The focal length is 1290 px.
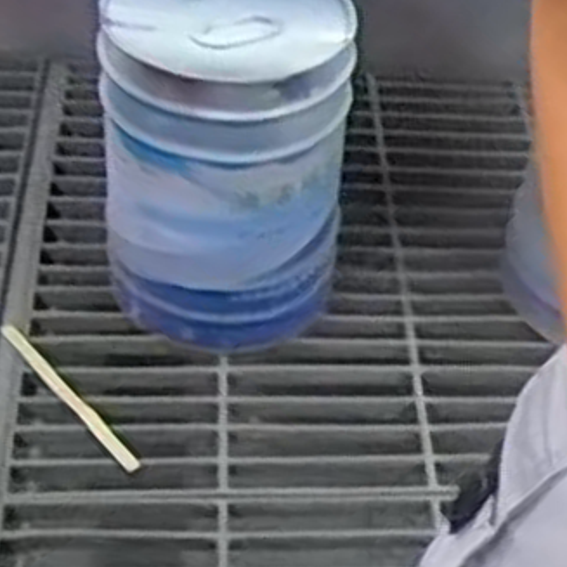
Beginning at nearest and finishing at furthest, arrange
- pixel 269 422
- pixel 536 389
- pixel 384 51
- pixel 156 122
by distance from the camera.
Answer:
pixel 536 389
pixel 156 122
pixel 269 422
pixel 384 51

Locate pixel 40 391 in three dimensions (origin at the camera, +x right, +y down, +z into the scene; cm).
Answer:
(-26.1, 11.5, 141.6)

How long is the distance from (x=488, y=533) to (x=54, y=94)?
4.437 feet

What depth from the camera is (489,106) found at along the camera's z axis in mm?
1780

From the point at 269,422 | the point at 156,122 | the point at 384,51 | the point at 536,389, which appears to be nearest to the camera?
the point at 536,389

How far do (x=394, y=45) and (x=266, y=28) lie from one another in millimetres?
495

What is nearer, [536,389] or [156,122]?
[536,389]

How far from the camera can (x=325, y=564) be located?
128.4 cm

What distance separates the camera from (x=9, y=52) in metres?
1.829

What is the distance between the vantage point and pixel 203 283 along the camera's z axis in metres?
1.378

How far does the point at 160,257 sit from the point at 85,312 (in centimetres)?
16.5

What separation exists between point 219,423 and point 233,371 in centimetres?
7.0

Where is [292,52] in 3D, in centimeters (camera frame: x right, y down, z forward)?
(0.9, -23.5, 130.4)

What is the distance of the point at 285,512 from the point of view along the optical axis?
4.350ft

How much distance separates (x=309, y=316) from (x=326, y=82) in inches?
12.26

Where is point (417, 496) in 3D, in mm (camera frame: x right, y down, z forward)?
(139, 221, 1337)

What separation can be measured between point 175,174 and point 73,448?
30.9 cm

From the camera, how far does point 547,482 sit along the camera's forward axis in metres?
0.534

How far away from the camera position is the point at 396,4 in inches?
70.89

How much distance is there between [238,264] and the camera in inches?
53.80

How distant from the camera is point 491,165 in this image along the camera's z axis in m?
1.692

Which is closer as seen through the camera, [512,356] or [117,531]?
[117,531]
